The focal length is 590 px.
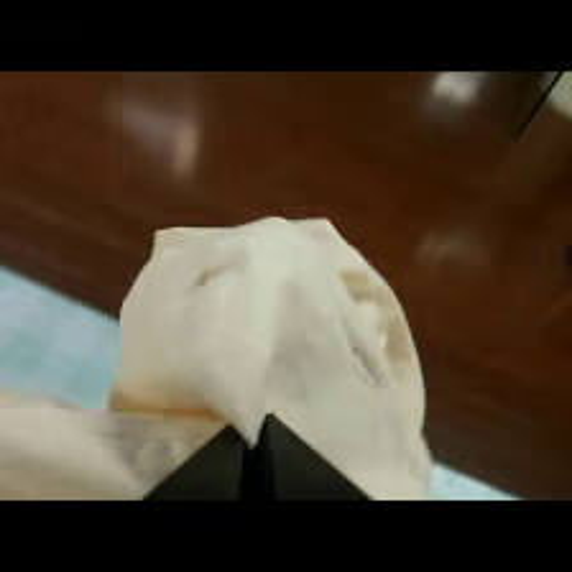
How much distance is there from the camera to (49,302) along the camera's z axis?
0.667m

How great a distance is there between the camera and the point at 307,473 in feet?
0.490

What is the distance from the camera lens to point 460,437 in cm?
69.4

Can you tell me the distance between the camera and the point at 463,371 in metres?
0.743

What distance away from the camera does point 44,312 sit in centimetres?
66.0

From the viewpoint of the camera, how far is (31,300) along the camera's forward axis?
0.664 metres

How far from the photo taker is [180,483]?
0.140m

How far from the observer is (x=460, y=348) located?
761 millimetres
